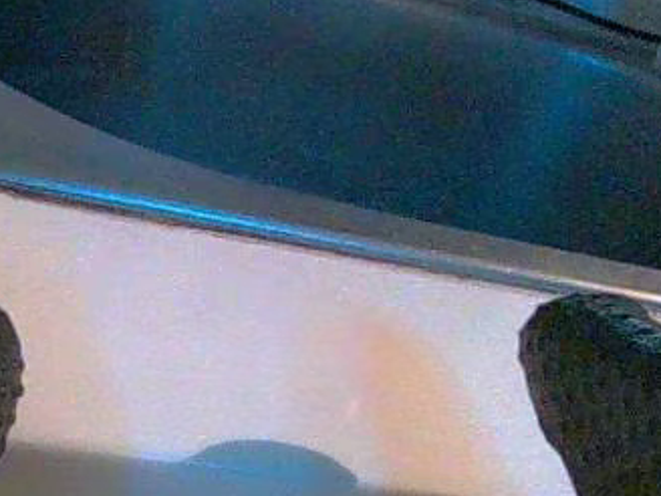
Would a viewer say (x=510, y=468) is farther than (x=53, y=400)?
Yes

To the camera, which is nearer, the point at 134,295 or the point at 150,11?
the point at 134,295

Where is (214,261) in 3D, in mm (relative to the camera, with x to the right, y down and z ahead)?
(-22, 2, 152)

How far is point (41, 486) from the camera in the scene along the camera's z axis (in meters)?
0.10

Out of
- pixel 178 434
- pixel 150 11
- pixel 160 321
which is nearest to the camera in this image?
pixel 178 434

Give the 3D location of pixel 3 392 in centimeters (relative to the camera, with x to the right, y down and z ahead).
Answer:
(-3.8, 1.7, 9.1)

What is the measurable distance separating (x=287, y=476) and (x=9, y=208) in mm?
72

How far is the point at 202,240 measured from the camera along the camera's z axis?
0.516 ft

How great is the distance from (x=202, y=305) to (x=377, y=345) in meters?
0.03

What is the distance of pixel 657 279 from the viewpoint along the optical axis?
0.689 feet

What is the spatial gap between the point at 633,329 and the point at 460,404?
0.05 metres

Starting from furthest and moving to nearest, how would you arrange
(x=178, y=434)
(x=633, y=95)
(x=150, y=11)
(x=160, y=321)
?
1. (x=633, y=95)
2. (x=150, y=11)
3. (x=160, y=321)
4. (x=178, y=434)

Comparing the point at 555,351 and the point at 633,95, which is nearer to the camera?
the point at 555,351

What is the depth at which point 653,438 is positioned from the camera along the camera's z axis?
82 millimetres

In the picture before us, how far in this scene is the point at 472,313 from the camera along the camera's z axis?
0.17 m

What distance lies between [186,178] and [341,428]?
79 mm

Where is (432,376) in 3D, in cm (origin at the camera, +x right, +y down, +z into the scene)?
(1.7, 2.2, 14.4)

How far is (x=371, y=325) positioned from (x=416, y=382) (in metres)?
0.01

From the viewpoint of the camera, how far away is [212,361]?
0.414 ft

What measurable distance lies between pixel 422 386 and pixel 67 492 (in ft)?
0.20

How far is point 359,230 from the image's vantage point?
18.4 centimetres

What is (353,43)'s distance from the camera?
0.53m

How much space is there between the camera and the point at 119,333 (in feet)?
0.41
